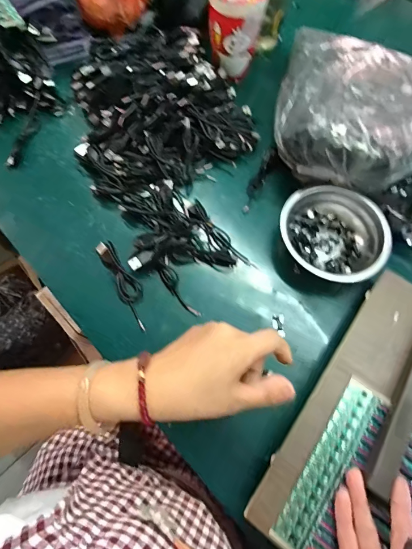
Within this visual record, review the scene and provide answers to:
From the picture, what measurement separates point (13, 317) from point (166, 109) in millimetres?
772

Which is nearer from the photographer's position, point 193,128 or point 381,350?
point 381,350

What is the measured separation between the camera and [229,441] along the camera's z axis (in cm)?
39.2

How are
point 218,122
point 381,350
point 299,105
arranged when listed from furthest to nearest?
point 218,122, point 299,105, point 381,350

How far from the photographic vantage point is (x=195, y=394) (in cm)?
27.5

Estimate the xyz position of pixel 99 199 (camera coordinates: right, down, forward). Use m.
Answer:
(-0.147, -0.105, 0.451)

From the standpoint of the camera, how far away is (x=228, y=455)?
38.7cm

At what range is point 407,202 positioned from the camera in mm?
446

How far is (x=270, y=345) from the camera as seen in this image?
0.30 meters

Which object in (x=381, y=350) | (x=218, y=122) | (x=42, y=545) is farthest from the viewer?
(x=218, y=122)

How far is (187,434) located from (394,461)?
0.645ft

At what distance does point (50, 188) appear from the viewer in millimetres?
460

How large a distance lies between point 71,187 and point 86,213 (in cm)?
4.8

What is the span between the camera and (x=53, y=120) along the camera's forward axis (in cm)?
50.2

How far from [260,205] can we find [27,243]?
321 millimetres

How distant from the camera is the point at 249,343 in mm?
288

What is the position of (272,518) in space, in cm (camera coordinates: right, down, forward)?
(5.8, 21.7, 32.0)

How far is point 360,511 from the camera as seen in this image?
0.31 metres

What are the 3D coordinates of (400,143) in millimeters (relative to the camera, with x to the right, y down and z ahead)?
(215, -147, 381)

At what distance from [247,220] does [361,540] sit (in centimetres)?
35.0

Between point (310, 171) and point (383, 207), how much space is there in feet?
0.37

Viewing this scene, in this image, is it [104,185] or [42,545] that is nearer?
[42,545]

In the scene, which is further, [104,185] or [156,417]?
[104,185]
